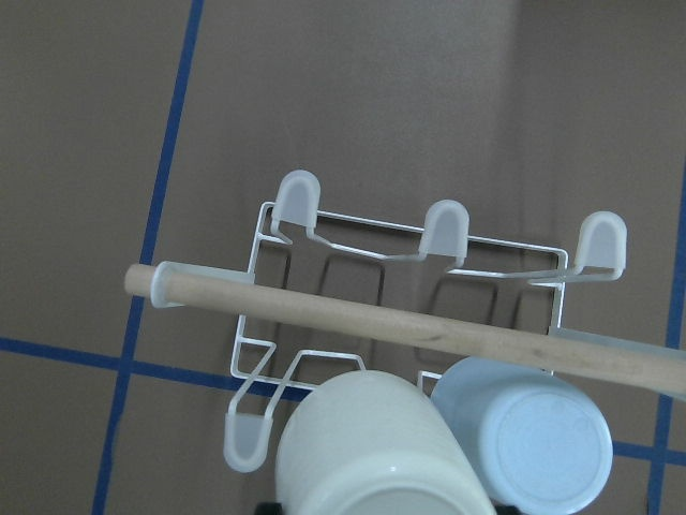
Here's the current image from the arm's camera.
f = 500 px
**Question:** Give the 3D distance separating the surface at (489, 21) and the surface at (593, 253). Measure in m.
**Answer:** 0.250 metres

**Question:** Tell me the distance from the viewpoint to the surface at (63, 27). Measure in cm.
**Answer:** 40.4 centimetres

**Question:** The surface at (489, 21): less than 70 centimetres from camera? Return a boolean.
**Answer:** true

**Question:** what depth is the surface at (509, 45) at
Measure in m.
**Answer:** 0.386 metres

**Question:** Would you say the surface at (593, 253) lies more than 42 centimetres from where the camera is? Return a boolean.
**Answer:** false

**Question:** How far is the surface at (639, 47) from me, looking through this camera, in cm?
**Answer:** 38.1 centimetres

